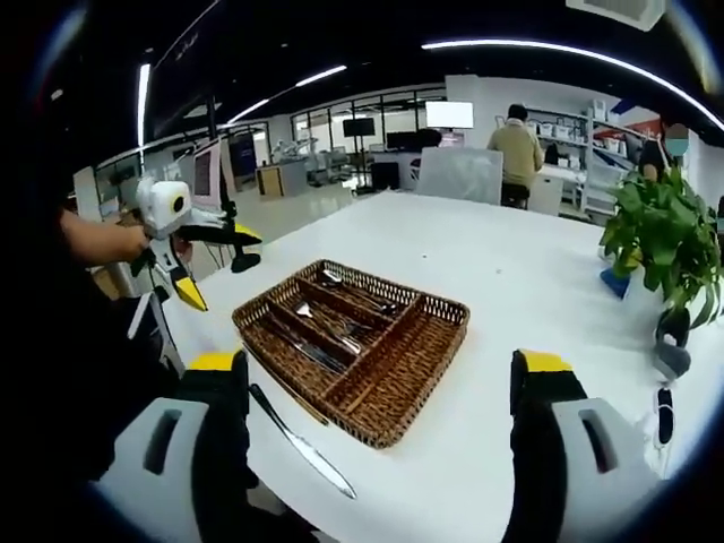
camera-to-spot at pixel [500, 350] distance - 13 inches
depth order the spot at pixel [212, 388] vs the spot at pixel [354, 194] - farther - the spot at pixel [354, 194]
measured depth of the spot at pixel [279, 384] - 12 inches
